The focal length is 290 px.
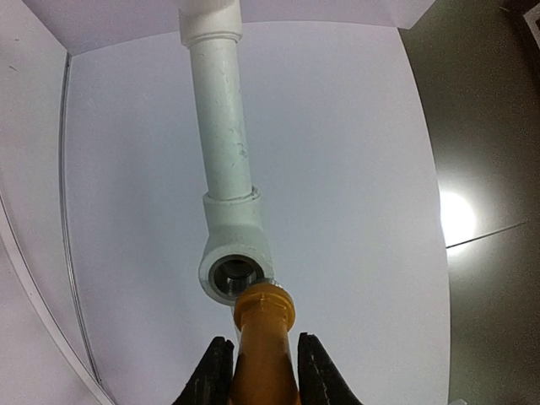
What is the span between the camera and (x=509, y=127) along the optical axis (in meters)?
0.758

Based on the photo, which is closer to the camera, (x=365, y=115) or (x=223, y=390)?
(x=223, y=390)

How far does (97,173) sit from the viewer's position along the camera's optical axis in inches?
23.23

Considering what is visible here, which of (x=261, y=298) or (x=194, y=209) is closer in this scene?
(x=261, y=298)

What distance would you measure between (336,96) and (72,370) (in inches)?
33.37

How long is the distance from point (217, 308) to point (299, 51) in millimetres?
636

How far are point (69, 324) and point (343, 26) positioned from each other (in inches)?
38.75

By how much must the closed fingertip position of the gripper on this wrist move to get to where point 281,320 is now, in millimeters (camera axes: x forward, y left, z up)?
(12, -4, 7)

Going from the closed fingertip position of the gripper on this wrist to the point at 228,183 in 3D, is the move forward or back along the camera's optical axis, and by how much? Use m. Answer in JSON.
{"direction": "forward", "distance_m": 0.068}

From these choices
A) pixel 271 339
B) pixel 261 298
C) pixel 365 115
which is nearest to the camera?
pixel 271 339

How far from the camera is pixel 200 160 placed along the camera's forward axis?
61.4cm

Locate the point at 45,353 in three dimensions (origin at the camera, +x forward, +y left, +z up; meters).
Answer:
(0.368, 0.389, -0.268)

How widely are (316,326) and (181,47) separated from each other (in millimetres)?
738

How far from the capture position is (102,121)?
0.600m

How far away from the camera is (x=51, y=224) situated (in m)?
0.486

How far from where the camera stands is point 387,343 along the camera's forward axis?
0.622 metres

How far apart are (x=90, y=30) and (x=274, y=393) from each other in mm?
793

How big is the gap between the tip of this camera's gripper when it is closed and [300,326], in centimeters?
56.5

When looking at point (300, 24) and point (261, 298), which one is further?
point (300, 24)

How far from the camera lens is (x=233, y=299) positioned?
14.5 cm

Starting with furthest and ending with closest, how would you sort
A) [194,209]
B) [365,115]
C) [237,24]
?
[365,115]
[194,209]
[237,24]

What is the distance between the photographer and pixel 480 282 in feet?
2.336

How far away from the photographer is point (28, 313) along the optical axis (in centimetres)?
35.5

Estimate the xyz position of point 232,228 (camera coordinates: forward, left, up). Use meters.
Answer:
(0.158, 0.017, -0.013)

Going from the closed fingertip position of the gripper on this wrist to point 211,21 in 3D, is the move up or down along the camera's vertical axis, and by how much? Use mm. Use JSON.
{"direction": "up", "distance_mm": 145}

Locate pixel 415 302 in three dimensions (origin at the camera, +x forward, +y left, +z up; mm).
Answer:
(637, -382, -249)

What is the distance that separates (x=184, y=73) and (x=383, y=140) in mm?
505
